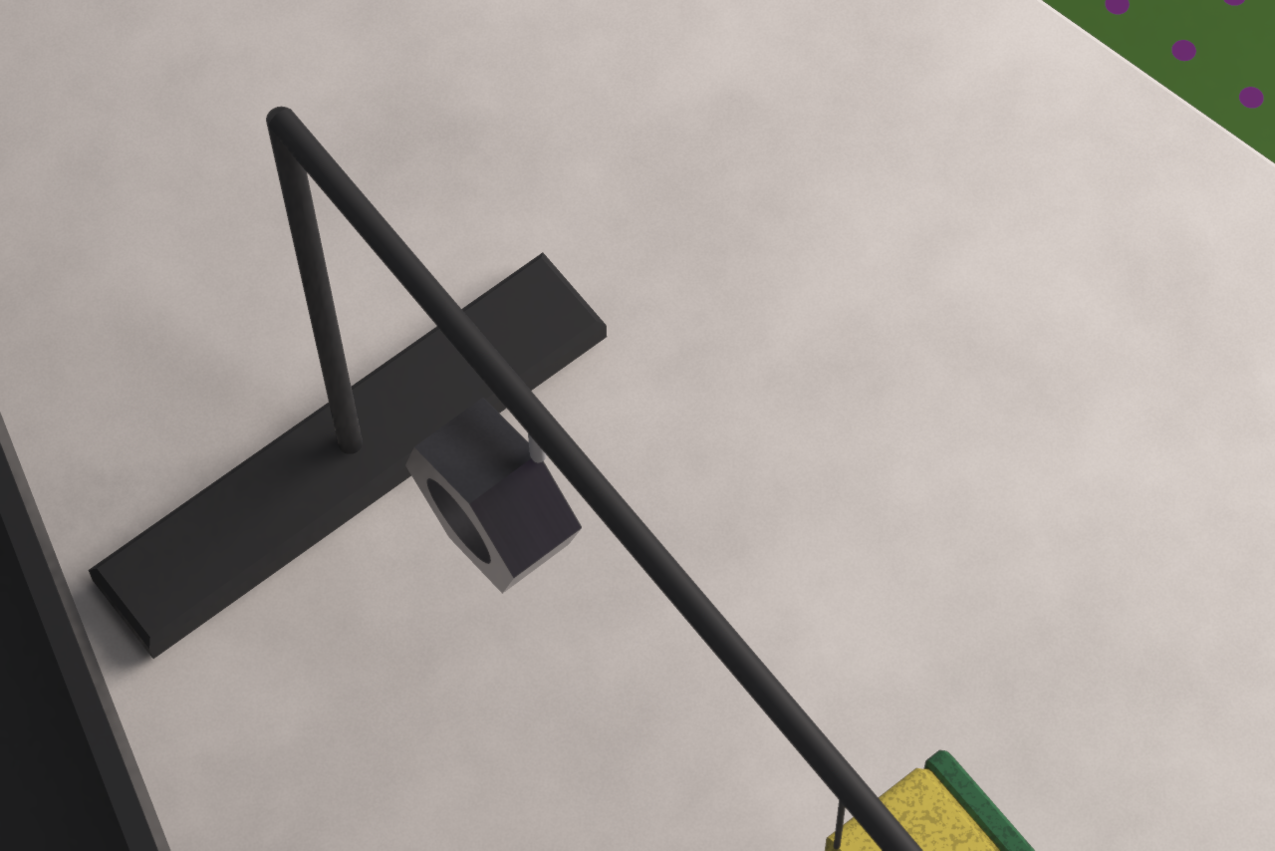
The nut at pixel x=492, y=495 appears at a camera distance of 81.6 cm.
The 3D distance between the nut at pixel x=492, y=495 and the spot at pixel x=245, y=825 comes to 19.5 cm.
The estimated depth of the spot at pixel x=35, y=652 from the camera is 98.8 cm.
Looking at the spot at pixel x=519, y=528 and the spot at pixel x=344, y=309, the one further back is the spot at pixel x=344, y=309.
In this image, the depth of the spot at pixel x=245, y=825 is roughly 97.0 cm.
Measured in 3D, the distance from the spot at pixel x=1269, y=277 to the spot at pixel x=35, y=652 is 37.0 cm.
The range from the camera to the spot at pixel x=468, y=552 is 84.8 cm.
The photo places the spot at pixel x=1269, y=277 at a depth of 103.4 cm.
